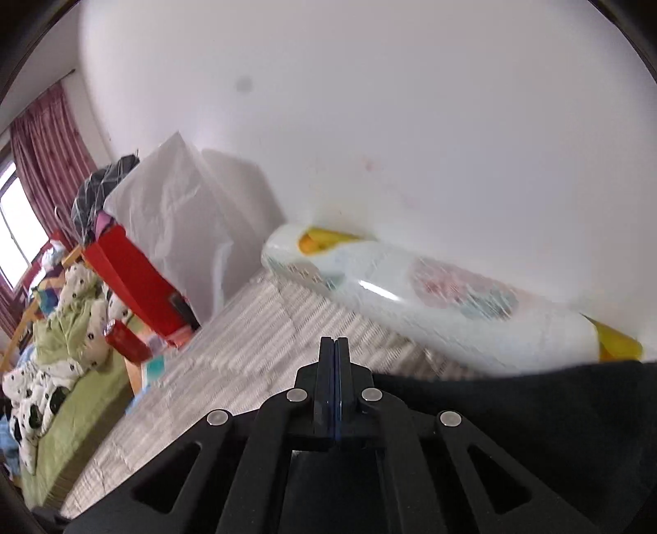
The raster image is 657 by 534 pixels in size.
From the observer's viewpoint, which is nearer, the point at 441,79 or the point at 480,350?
the point at 441,79

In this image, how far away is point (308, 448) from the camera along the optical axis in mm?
68

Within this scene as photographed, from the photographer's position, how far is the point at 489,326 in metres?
0.139

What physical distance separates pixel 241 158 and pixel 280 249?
11.7 cm

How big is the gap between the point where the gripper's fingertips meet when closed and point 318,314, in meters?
0.096

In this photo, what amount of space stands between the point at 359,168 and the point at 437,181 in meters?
0.057

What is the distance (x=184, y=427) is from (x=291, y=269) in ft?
0.586

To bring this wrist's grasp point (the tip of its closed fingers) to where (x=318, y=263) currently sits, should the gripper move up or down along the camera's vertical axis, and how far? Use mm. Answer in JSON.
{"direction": "up", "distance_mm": 48}

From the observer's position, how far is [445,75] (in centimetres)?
8.8

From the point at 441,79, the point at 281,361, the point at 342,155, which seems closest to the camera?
the point at 441,79

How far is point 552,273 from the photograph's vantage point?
4.36 inches

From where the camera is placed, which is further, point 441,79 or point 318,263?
point 318,263

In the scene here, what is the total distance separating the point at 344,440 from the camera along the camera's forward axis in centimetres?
6.8

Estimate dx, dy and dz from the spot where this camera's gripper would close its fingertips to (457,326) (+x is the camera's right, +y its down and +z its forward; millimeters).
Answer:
(77, -5, 19)

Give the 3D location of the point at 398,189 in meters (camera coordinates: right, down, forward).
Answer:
(0.042, -0.058, 0.158)

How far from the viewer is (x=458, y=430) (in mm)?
61

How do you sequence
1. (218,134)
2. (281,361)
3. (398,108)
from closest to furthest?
(398,108), (281,361), (218,134)

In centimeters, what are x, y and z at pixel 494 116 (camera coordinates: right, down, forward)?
(7.7, -7.8, 8.7)

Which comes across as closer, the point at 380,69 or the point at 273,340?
the point at 380,69

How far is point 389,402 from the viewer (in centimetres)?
7.7

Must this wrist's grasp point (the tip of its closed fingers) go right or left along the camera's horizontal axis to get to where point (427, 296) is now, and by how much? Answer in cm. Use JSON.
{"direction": "right", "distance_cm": 6.3}

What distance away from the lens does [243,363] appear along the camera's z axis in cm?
20.7

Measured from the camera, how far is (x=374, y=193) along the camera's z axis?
174mm

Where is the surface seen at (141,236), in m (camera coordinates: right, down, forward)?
(-0.245, -0.052, 0.256)

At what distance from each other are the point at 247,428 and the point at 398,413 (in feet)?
0.157

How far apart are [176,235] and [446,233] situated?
0.280 meters

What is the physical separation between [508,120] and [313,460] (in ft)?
0.731
